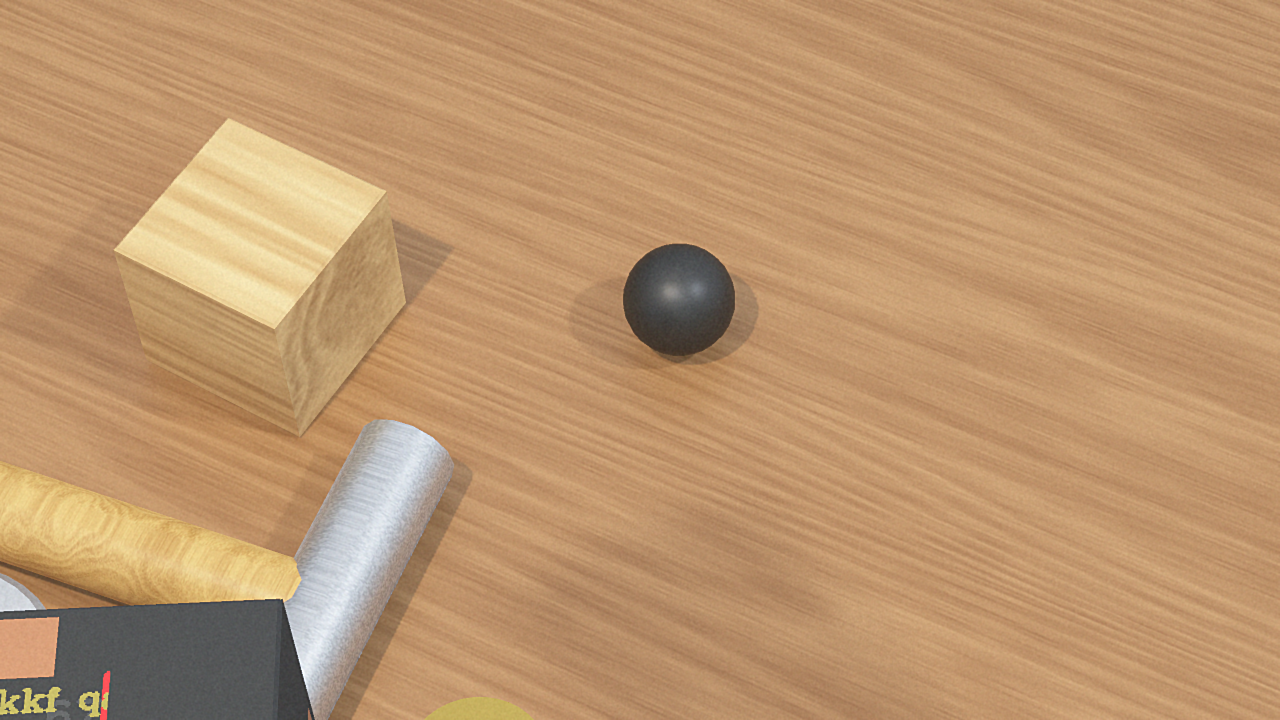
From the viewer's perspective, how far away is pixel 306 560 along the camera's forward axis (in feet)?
2.533

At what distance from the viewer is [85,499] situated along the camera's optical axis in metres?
0.786

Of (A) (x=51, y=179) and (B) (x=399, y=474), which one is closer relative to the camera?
(B) (x=399, y=474)

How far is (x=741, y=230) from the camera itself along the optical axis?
2.817 ft

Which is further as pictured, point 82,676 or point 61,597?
point 61,597

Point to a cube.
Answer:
(263, 275)

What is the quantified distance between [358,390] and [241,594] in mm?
86

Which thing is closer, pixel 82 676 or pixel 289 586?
pixel 82 676

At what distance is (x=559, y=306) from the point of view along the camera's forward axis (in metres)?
0.846

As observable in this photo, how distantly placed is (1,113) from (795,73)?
236mm

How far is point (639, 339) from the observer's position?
2.708 feet

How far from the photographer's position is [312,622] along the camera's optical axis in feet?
2.492

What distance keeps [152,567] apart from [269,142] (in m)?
0.123

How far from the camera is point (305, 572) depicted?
0.769 metres

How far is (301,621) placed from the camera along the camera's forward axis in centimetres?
76.0

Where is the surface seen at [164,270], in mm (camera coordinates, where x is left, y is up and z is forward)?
(125, 24, 793)

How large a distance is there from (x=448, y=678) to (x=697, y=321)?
11.8cm

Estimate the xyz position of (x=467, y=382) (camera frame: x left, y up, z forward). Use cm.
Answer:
(4.8, -0.6, 83.2)
